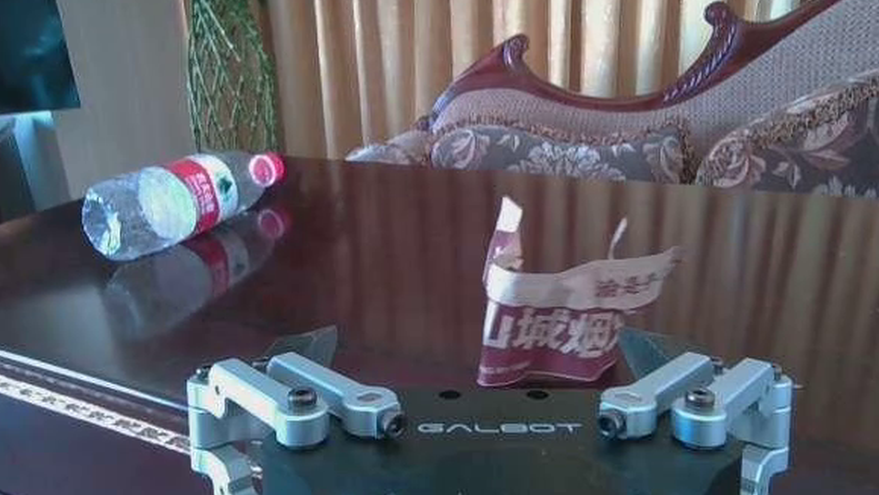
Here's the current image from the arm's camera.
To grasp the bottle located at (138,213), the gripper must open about 0.063 m.
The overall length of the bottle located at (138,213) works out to 0.199 m.
